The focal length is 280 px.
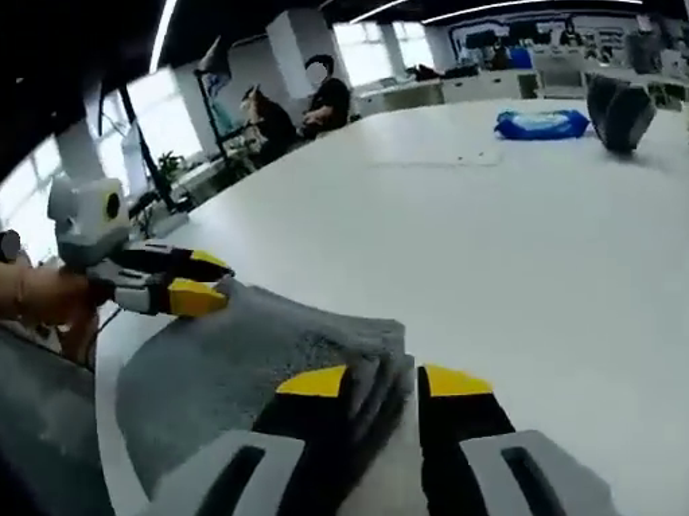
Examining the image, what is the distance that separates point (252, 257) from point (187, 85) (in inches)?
190.15

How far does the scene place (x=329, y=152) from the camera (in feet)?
2.406

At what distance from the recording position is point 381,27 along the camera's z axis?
15.359 ft

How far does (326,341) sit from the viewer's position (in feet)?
0.464

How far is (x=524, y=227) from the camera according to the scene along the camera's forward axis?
0.216 meters

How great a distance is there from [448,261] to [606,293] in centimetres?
13.0

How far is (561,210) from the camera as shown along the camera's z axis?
8.40 inches

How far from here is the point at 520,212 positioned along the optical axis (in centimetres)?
23.6

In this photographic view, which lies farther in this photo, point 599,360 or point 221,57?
point 221,57

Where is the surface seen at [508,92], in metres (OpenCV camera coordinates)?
(1.389, -1.441, 1.861)

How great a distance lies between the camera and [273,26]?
11.085ft

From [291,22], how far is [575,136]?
4.595 m

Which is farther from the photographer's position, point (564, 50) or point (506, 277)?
point (564, 50)

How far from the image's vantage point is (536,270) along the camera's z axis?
0.573 ft

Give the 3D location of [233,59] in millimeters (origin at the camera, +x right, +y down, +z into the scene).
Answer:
(-1988, -3268, 3685)

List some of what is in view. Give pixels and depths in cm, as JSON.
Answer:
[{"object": "table", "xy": [334, 217], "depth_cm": 36.5}, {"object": "towel", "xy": [211, 358], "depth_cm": 17.2}]

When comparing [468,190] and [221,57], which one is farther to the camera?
[221,57]
